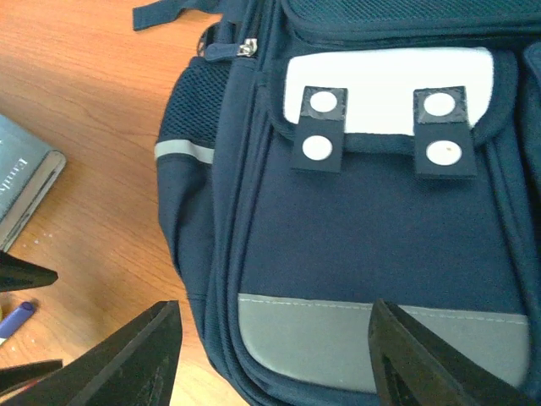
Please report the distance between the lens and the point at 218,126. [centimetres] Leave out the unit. 21.0
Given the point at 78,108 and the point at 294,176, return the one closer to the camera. point at 294,176
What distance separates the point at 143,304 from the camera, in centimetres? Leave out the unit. 24.5
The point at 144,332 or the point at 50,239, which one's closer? point at 144,332
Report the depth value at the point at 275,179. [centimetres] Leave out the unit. 17.2
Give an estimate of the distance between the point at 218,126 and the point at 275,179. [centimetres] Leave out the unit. 6.4
